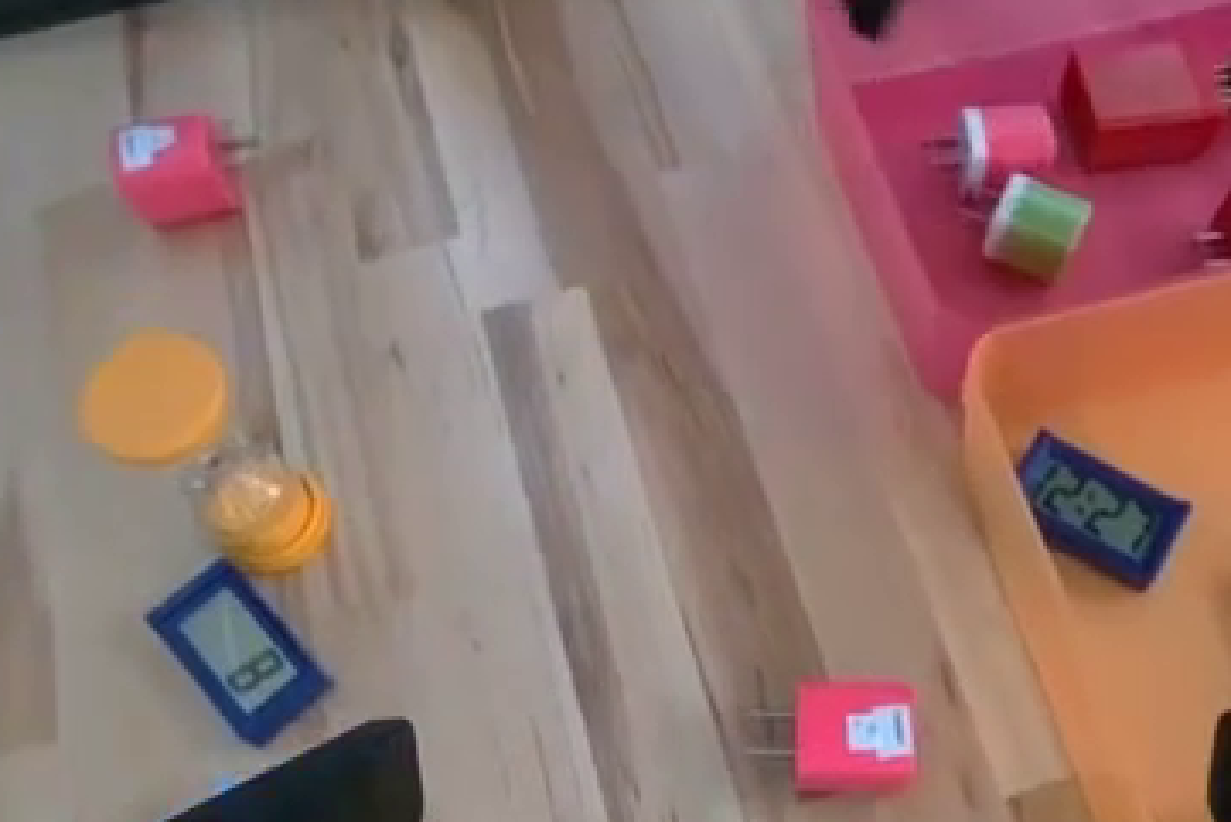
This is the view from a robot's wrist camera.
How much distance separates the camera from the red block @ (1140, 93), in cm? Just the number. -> 45.7
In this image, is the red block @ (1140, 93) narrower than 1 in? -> no
